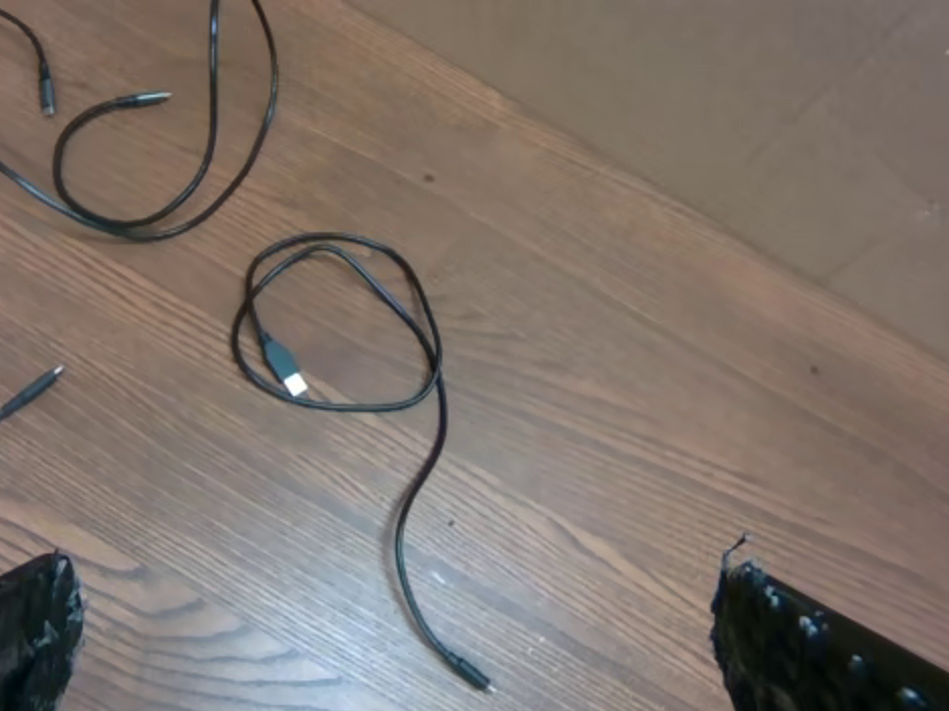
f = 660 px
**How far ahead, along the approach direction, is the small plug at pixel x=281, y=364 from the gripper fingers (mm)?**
The approach depth from the fingertips to the small plug at pixel x=281, y=364 is about 337 millimeters.

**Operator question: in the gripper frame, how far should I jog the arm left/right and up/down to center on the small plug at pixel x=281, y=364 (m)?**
The in-plane displacement from the gripper axis to the small plug at pixel x=281, y=364 amounts to 0.087 meters to the left and 0.128 meters down.

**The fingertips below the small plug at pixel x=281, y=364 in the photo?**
Yes.

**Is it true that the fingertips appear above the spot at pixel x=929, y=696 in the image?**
Yes.

